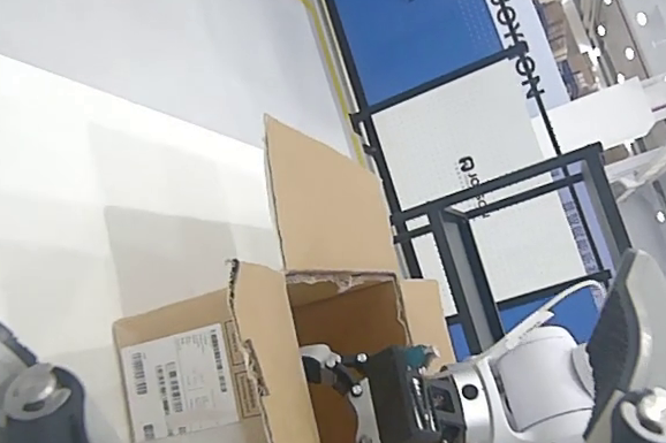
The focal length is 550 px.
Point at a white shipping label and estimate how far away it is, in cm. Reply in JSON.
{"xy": [181, 382], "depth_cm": 41.1}
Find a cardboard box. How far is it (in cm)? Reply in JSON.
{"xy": [232, 428], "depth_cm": 38.5}
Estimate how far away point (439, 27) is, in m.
3.468
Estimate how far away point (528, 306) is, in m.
3.258
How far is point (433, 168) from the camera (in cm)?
345.2
